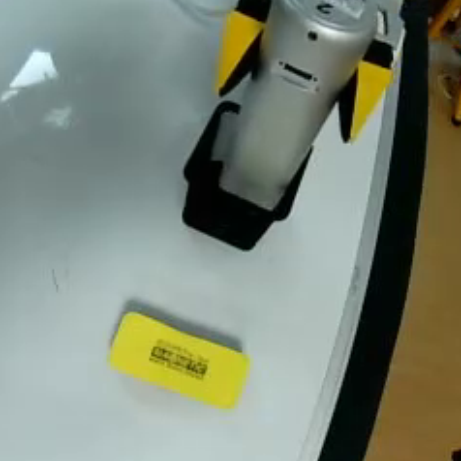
1. How wide is the yellow eraser where the fingers would close on it?
About 4.5 cm.
2. Range to the yellow eraser?
About 31.7 cm.
3. The yellow eraser — real length?
About 10.8 cm.
